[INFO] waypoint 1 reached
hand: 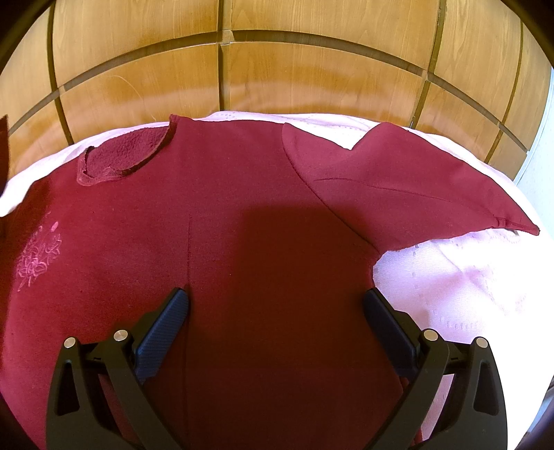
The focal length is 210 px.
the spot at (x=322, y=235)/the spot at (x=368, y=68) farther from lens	the spot at (x=368, y=68)
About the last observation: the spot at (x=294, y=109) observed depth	340 millimetres
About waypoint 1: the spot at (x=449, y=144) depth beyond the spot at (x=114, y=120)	52 millimetres
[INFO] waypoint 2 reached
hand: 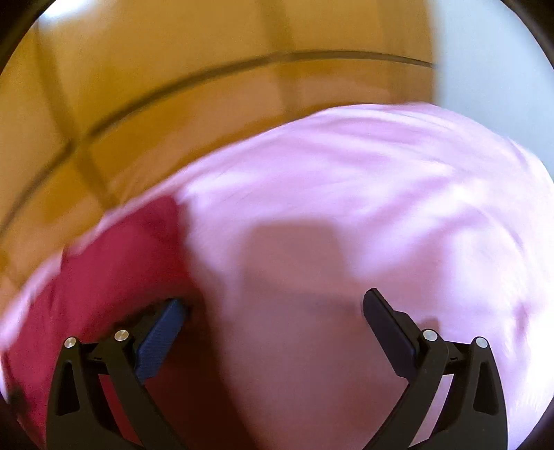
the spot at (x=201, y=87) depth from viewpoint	281 millimetres
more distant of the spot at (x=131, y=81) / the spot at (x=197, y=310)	the spot at (x=131, y=81)
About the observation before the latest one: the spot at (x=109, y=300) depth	91 millimetres
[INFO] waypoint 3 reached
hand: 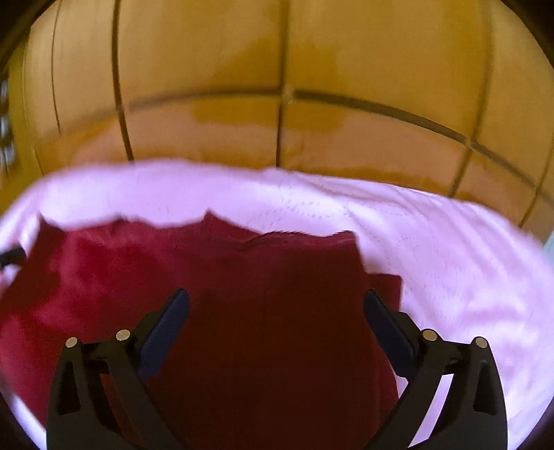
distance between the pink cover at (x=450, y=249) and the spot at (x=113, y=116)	759 millimetres
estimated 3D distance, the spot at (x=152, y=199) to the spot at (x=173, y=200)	44 millimetres
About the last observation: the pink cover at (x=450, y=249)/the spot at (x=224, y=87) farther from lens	the spot at (x=224, y=87)
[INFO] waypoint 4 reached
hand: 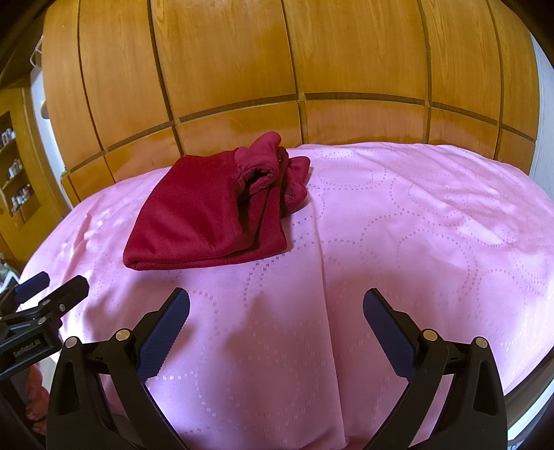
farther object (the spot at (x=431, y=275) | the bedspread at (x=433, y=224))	the bedspread at (x=433, y=224)
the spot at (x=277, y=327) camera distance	165 millimetres
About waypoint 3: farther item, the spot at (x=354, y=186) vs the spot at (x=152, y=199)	the spot at (x=354, y=186)
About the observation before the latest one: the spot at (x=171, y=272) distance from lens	175 millimetres
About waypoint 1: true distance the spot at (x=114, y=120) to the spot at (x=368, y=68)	495 millimetres
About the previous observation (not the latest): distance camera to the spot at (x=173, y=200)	294 millimetres
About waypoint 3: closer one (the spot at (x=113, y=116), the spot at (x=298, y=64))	the spot at (x=298, y=64)
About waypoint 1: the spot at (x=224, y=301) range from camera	101 millimetres
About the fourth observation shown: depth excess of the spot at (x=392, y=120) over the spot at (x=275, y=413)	391 millimetres
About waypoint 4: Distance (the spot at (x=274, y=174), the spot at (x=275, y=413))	240 millimetres
